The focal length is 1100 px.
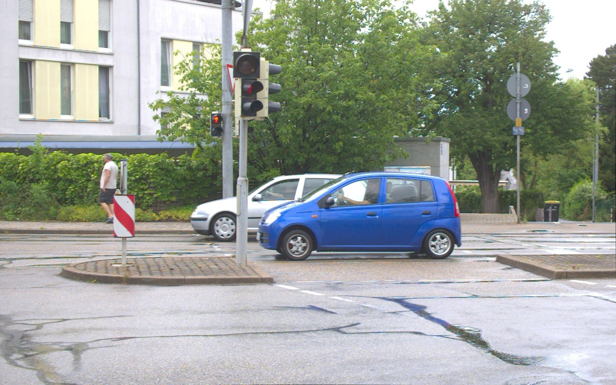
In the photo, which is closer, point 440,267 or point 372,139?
point 440,267

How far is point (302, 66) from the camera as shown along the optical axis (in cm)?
3097

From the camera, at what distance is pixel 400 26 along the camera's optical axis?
1149 inches

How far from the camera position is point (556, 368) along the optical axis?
899 centimetres

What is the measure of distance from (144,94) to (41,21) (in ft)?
19.3

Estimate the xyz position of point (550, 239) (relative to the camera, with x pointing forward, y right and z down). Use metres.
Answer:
(23.22, 5.17, 1.07)

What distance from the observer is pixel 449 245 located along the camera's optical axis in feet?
60.1

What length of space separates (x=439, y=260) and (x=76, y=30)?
28.2 metres

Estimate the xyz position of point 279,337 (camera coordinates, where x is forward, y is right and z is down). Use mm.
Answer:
(10454, -250, 1409)

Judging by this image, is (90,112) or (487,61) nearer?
(90,112)

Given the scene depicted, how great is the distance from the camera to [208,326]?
11142mm

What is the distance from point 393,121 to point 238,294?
15.2 m

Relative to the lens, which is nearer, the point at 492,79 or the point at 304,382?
the point at 304,382

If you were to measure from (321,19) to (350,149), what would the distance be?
3.48 meters

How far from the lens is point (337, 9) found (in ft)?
91.5

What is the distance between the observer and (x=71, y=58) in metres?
42.7

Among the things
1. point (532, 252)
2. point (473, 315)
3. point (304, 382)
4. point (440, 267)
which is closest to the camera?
point (304, 382)

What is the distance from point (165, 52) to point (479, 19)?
15.0 m

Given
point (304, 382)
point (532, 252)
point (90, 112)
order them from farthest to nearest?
point (90, 112), point (532, 252), point (304, 382)

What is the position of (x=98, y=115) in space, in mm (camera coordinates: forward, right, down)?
(43847, -8297, -2872)

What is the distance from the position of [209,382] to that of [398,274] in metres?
7.93

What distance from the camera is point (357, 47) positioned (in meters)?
29.0

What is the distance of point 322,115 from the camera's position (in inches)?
1097
